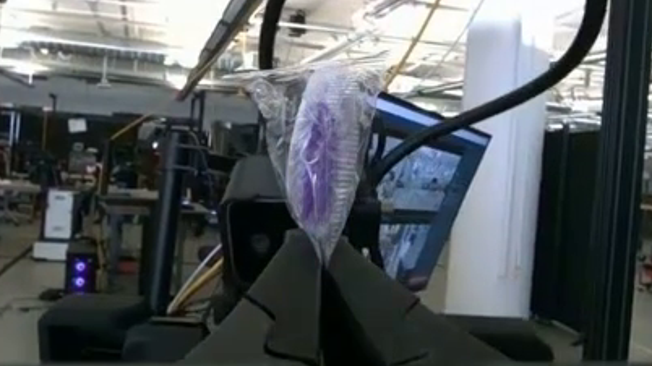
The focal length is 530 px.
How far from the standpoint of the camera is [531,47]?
381.1 cm

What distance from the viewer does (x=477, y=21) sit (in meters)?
3.917

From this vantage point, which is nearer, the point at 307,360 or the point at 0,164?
the point at 307,360

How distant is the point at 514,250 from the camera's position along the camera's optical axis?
13.016ft

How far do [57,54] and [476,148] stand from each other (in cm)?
466.9

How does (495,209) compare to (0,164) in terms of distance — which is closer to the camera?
(495,209)

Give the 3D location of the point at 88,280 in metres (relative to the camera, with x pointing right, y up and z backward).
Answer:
(-1.768, -0.731, -3.755)

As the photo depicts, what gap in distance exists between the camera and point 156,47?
15.683 ft

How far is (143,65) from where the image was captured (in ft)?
15.934

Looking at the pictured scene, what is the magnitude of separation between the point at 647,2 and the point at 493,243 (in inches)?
138.29

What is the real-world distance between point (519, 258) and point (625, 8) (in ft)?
12.111

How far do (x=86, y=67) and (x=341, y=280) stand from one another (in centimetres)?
530.4

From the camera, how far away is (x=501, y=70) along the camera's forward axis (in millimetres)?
3817

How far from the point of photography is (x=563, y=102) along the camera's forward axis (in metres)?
4.576

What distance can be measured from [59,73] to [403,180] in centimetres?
466.2

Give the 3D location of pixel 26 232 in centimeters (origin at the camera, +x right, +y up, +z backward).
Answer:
(-285.2, -47.5, -472.7)

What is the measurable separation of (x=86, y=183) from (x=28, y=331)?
1612mm

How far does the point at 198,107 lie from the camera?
4.790m

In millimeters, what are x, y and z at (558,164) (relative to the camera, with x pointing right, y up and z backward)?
(1722, 145, -4128)

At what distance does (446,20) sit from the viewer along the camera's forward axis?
441.0cm

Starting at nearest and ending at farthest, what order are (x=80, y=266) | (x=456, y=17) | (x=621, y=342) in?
(x=621, y=342) < (x=80, y=266) < (x=456, y=17)

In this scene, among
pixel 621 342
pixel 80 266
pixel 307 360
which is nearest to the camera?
pixel 307 360

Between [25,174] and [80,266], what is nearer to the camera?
[80,266]
